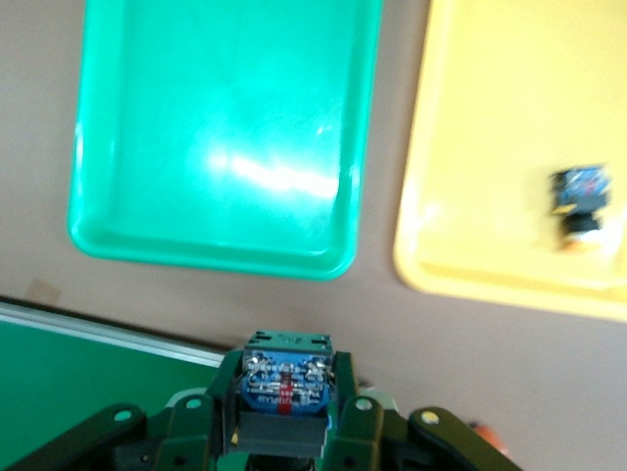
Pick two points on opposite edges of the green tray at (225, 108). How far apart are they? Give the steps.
True size ≈ 25.0 cm
Edges: (78, 116), (366, 141)
Size in pixels = √((366 - 78)² + (141 - 116)²) = 289 px
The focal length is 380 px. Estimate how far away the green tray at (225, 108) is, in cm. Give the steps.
Depth = focal length × true size / size in pixels = 380 × 25.0 / 289 = 32.9 cm
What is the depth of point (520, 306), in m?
0.37
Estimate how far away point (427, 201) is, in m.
0.36
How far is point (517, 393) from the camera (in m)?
0.37
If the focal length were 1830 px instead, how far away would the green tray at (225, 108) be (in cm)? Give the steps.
Depth = focal length × true size / size in pixels = 1830 × 25.0 / 289 = 158.3 cm
